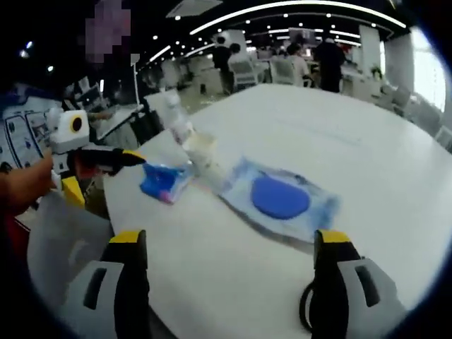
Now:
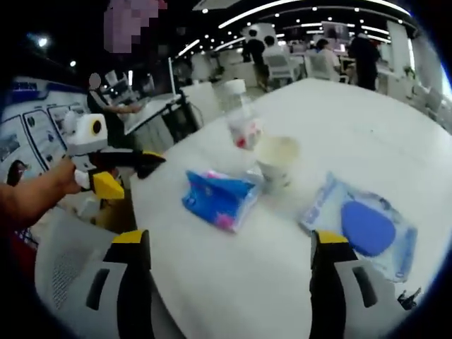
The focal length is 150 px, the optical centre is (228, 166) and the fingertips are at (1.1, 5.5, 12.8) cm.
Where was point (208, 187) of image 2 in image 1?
[157, 174]
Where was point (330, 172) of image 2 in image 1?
[244, 156]
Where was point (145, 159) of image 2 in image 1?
[124, 159]
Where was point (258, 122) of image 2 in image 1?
[190, 123]
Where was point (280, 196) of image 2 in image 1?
[207, 177]
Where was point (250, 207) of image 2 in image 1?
[185, 186]
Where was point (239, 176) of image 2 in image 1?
[181, 166]
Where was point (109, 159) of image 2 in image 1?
[89, 156]
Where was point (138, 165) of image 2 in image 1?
[117, 165]
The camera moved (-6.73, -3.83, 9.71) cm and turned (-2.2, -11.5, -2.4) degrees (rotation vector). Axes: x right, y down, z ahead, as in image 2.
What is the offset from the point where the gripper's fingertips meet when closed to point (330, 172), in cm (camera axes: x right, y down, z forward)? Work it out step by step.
In image 1: (244, 156)
Lens distortion: too large to triangulate
Estimated depth ≈ 20.5 cm
Right of the camera ≈ 16.6 cm
Down from the camera ≈ 1.0 cm
From the fingertips = (right, down, depth) - fingertips = (16.6, 1.0, 20.5) - (1.1, 5.5, 12.8) = (15.5, -4.5, 7.7) cm
Would closing now pinch that exact spot? no
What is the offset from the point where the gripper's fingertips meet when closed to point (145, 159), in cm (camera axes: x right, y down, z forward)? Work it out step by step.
In image 1: (124, 159)
Lens distortion: too large to triangulate
Estimated depth ≈ 24.9 cm
Right of the camera ≈ -15.4 cm
Down from the camera ≈ -1.4 cm
From the fingertips = (right, down, depth) - fingertips = (-15.4, -1.4, 24.9) - (1.1, 5.5, 12.8) = (-16.5, -6.9, 12.1) cm
Would closing now pinch that exact spot? no
